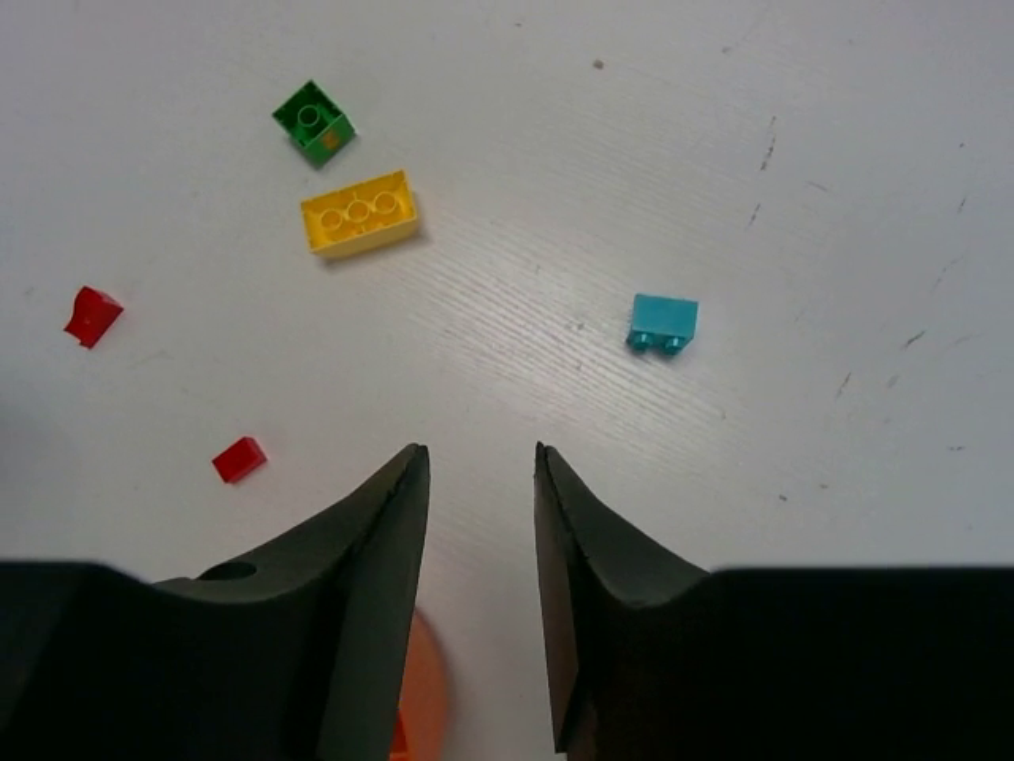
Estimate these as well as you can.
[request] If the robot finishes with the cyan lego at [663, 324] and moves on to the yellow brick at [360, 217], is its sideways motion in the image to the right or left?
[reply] left
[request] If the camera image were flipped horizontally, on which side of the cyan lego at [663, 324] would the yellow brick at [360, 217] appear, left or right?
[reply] right
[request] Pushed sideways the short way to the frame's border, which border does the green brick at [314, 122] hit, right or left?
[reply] left
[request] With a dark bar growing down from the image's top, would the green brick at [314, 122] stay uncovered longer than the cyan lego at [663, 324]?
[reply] no
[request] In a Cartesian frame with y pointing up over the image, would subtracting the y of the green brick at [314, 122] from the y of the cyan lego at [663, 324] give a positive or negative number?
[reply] negative
